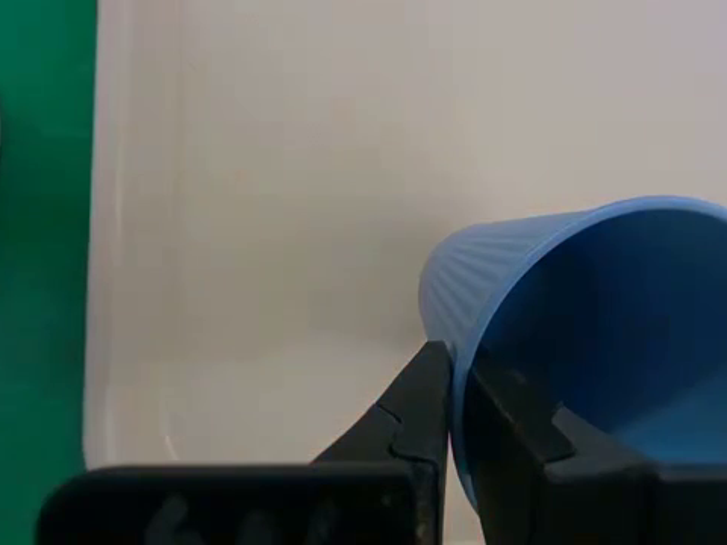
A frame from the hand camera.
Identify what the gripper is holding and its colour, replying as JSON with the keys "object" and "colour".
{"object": "cup", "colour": "blue"}
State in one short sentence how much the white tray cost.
I can't tell the tray's price from this photo.
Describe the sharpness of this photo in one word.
Soft
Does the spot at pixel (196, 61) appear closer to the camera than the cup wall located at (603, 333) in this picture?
no
